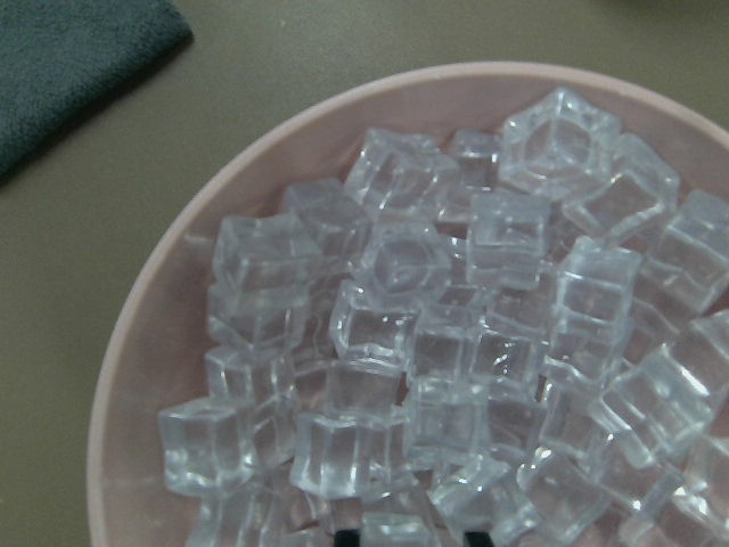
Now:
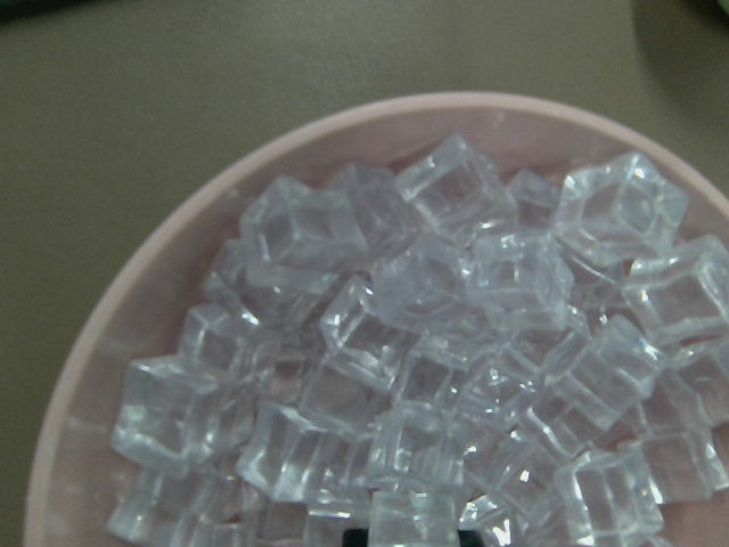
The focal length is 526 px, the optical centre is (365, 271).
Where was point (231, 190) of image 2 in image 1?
[182, 245]
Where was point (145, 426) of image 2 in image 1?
[191, 464]
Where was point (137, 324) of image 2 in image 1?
[149, 380]
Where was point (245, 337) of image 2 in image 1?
[250, 364]
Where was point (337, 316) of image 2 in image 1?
[339, 320]
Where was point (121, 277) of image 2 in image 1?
[114, 346]
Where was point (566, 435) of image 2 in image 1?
[590, 365]
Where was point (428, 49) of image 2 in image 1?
[363, 49]
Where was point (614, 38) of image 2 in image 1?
out of view
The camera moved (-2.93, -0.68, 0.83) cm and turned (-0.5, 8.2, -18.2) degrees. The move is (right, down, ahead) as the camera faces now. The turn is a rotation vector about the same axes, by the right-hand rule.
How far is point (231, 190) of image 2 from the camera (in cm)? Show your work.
Same point in image 1: (182, 245)
Lens distortion: small
Corrected for the turn = (182, 245) rotated by (0.5, -8.2, 18.2) degrees = (113, 167)
Disparity in x = 113 - 231 = -118 px
Pixels from centre = 113 - 365 = -252 px
Depth = (focal length × move right - pixels from centre × move ahead) / disparity = (526 × (-2.93) - (-252) × 0.83) / (-118) = (-1541.18 - (-209.16)) / (-118) = -1332.02 / (-118) = 11.3 cm
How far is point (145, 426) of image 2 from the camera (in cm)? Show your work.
Same point in image 1: (191, 464)
Lens distortion: small
Corrected for the turn = (191, 464) rotated by (0.5, -8.2, 18.2) degrees = (49, 391)
Disparity in x = 49 - 145 = -96 px
Pixels from centre = 49 - 365 = -316 px
Depth = (focal length × move right - pixels from centre × move ahead) / disparity = (526 × (-2.93) - (-316) × 0.83) / (-96) = (-1541.18 - (-262.28)) / (-96) = -1278.9 / (-96) = 13.3 cm
